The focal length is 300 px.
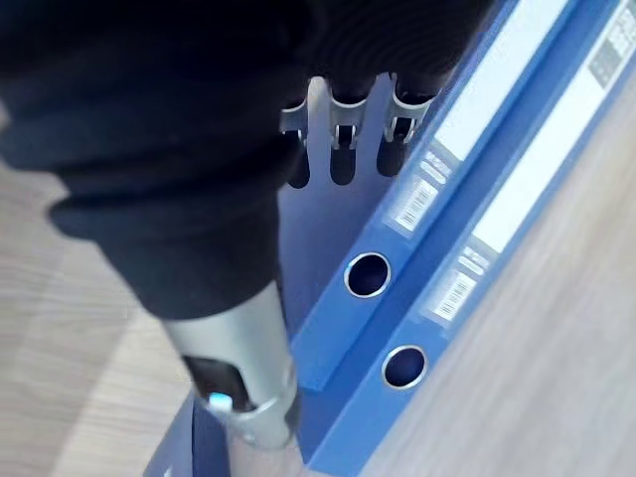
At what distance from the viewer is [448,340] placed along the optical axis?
164mm

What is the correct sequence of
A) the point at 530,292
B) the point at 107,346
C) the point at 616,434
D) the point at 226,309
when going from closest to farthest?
the point at 226,309 < the point at 616,434 < the point at 530,292 < the point at 107,346

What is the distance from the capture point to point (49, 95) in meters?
0.04

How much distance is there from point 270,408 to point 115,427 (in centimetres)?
42.0

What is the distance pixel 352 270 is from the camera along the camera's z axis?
0.550 feet

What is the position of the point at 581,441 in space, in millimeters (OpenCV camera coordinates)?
(112, 78, 121)

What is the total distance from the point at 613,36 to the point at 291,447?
338 millimetres

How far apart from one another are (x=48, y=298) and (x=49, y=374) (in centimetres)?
9.3

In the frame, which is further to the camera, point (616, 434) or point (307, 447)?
point (307, 447)

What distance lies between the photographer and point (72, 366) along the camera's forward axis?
13.34 inches

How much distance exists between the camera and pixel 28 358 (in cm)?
31.4

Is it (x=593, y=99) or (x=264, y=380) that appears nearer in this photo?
(x=264, y=380)

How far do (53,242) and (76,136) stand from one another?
0.33 m

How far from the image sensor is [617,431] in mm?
114

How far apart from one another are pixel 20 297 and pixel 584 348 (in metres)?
0.43

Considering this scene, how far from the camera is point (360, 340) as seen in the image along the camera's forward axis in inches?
6.80

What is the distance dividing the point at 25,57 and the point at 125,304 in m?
0.36

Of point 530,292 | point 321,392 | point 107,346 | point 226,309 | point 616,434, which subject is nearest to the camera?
point 226,309

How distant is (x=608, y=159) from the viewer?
14.4 centimetres

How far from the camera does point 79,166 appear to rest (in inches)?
1.82

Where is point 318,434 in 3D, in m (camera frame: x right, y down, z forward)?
(0.005, 0.101, 0.165)

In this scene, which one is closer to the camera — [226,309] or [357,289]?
[226,309]

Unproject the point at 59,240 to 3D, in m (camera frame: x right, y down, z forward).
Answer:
(-0.240, -0.009, 0.293)
